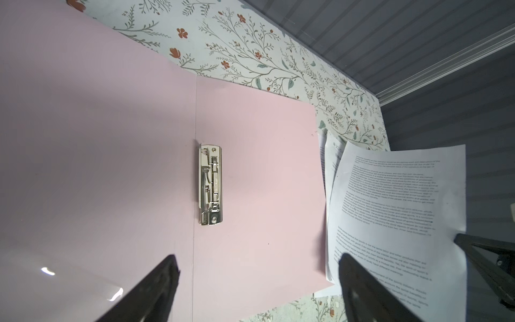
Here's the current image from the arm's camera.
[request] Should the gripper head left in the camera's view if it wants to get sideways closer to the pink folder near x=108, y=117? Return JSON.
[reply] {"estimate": "yes"}
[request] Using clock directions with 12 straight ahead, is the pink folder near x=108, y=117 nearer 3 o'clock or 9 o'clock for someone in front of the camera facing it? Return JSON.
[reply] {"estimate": "3 o'clock"}
